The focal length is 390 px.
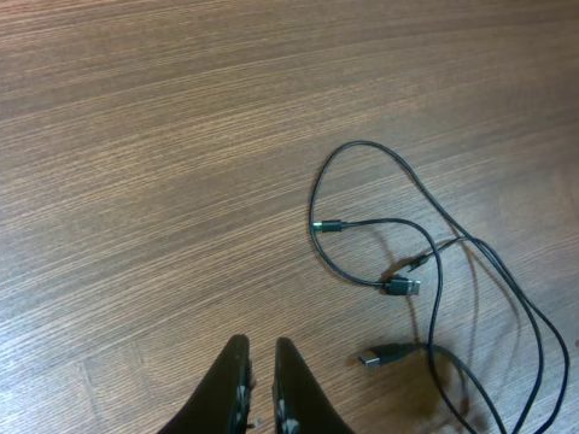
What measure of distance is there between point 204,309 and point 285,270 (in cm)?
7.0

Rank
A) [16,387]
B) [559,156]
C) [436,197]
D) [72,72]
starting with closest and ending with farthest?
[16,387]
[72,72]
[436,197]
[559,156]

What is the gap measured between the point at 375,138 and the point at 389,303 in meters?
0.15

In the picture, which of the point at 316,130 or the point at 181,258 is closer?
the point at 181,258

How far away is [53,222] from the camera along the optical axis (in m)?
0.27

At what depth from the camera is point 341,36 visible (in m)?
0.38

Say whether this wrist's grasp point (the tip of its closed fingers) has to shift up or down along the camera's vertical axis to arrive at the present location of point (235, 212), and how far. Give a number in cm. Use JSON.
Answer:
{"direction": "up", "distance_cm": 3.7}

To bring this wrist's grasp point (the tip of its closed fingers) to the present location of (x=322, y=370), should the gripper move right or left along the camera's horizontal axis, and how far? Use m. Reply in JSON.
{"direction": "right", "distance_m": 0.033}

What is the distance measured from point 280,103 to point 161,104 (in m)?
0.10

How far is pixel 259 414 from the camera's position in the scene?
28.8cm

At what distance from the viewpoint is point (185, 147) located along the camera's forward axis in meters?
0.31

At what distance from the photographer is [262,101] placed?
33.8 centimetres

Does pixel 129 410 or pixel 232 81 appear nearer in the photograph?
pixel 129 410

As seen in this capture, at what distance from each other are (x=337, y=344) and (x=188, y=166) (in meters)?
0.18

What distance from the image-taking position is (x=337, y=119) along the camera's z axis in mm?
357

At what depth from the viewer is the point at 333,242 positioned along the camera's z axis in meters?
0.33

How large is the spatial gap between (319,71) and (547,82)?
27.1 cm

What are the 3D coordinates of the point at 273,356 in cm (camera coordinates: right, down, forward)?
(-1.3, 10.7, 30.0)

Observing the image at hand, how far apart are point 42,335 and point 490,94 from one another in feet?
1.51

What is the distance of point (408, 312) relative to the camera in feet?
1.12

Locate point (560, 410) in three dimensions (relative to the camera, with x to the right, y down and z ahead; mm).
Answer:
(247, 177, 368)

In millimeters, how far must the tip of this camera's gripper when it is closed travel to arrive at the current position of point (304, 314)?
224

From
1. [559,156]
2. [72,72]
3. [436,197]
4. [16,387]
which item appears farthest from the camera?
[559,156]

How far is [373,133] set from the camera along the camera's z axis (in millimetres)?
365

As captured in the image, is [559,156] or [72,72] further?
[559,156]

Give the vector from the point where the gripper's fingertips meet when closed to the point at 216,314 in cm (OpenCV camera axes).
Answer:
(-4.9, 3.9, 19.8)

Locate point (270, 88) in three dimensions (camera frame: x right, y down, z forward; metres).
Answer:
(-0.017, -0.113, 0.343)
